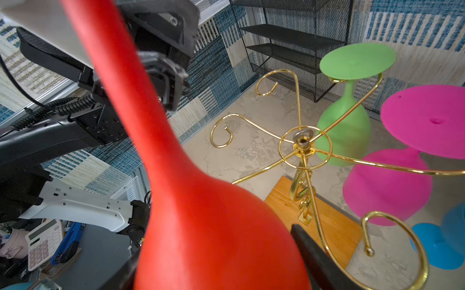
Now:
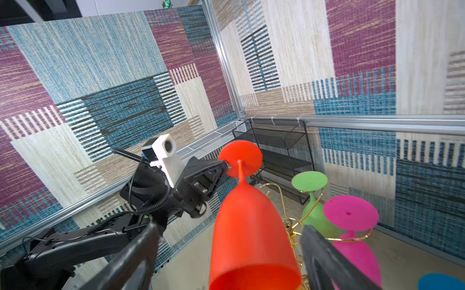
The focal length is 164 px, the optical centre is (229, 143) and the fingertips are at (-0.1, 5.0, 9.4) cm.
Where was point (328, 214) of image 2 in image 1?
[392, 122]
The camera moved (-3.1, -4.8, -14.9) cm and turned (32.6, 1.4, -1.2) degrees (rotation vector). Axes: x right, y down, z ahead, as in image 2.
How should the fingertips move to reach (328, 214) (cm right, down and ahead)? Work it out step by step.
In image 1: (392, 122)
Lens distortion: small
With the camera's turn undone = (392, 122) rotated by (-32.6, -1.4, 1.2) degrees = (400, 224)
Parallax in x = 400 - 328 = 72 px
Pixels from centre = 400 - 229 = 171 px
Depth = (focal length · move right - pixels from centre · move ahead) / parallax = (164 · (-3.1) - 171 · (-14.9)) / 72 = (-508.4 - (-2547.9)) / 72 = 2039.5 / 72 = 28.3 cm
Right of the camera ≈ 17.0 cm
Down from the camera ≈ 11.6 cm
Offset = (right, down, depth) - fingertips = (17.0, 11.6, 28.3) - (-0.1, 5.0, 9.4) = (17.1, 6.6, 18.9) cm
Would closing now pinch that exact spot? no
